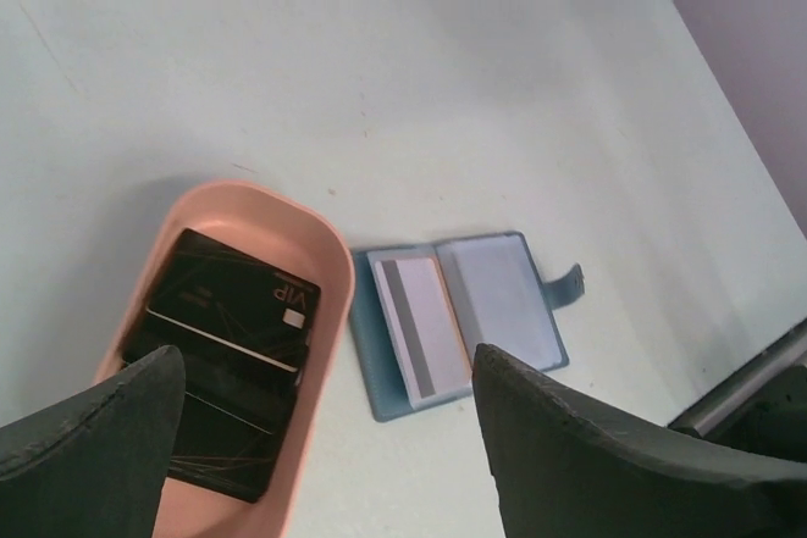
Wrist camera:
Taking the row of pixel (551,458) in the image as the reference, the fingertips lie above it.
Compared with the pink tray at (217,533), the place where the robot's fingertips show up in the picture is higher.
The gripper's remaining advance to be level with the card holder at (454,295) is 13.9 centimetres.
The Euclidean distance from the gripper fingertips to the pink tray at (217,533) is 15.5 centimetres.
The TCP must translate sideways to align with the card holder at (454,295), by 8.2 centimetres to the right.
